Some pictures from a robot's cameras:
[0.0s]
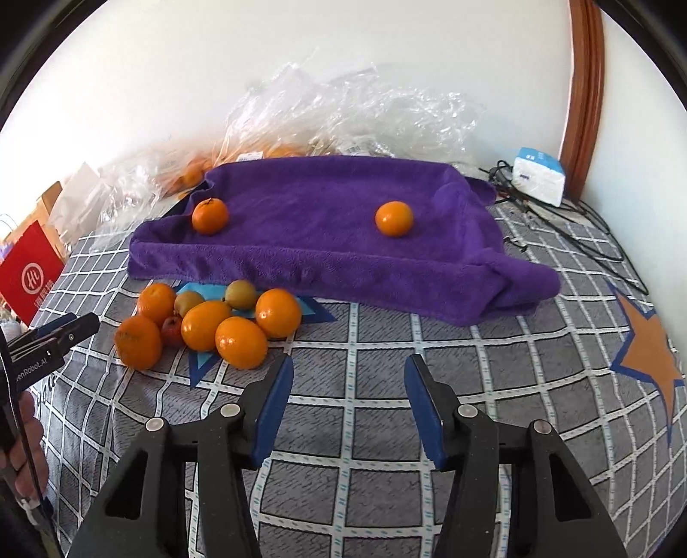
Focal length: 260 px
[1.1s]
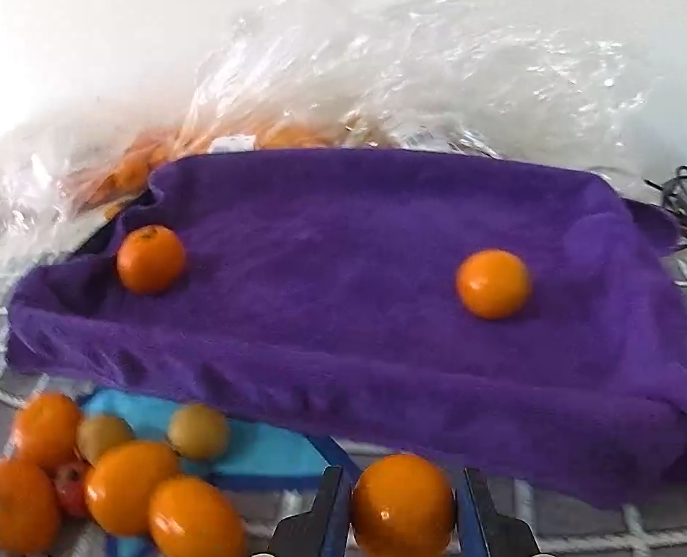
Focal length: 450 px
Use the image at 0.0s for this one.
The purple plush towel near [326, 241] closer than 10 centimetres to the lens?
No
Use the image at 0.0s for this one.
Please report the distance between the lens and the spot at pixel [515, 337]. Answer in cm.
Its depth is about 15.9 centimetres.
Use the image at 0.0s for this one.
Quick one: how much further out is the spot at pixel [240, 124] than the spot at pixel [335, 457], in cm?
24.9 centimetres farther.
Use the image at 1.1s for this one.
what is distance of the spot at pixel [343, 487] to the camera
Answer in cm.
10.0 centimetres from the camera.
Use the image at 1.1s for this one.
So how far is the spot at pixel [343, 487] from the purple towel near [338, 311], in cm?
Straight line: 12.6 centimetres.
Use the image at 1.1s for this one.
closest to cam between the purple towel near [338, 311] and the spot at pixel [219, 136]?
The purple towel near [338, 311] is nearer the lens.
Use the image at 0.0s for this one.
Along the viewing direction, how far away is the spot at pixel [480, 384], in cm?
Its depth is about 14.1 centimetres.
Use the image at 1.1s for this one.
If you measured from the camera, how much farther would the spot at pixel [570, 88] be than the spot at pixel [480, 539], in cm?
Something like 24.2 centimetres.
